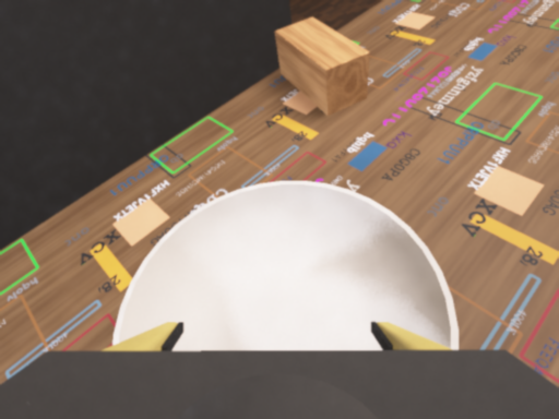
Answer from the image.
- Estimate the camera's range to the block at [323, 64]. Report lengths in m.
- 0.295 m.
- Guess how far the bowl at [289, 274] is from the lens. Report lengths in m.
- 0.223 m.
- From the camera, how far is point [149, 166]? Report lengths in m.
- 0.316 m.
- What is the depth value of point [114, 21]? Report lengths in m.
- 0.519 m.
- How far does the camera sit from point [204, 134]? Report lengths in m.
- 0.334 m.
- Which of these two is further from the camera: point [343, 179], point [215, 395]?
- Point [343, 179].
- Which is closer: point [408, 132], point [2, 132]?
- Point [408, 132].
